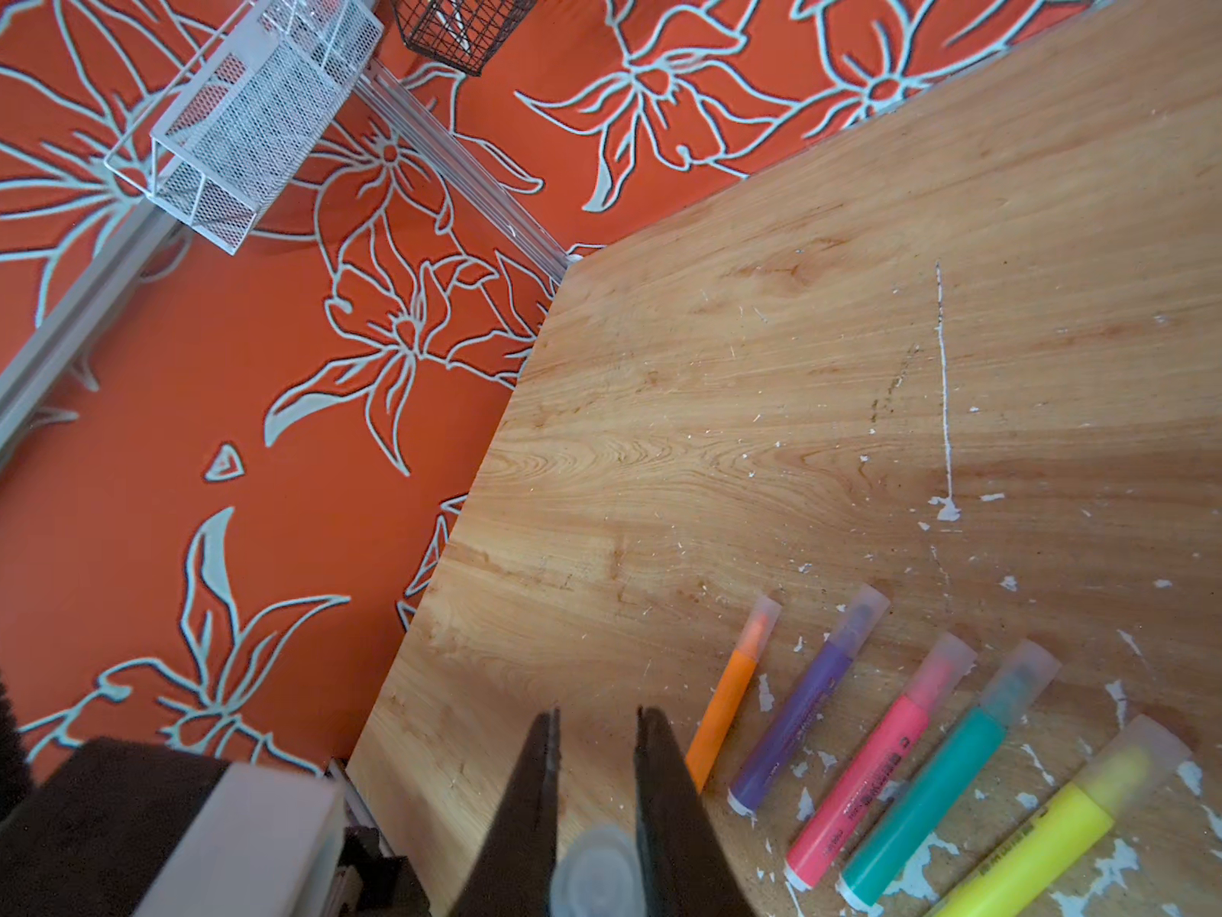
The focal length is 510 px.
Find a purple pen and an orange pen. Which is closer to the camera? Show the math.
Purple pen: pixel (868, 606), depth ≈ 27.6 cm
Orange pen: pixel (725, 701), depth ≈ 30.6 cm
Compare the depths: 27.6 < 30.6
Closer: purple pen
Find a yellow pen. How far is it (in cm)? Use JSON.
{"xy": [1143, 753], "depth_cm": 18.6}
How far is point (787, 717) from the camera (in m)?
0.277
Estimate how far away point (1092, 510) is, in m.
0.237
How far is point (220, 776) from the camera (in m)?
0.091
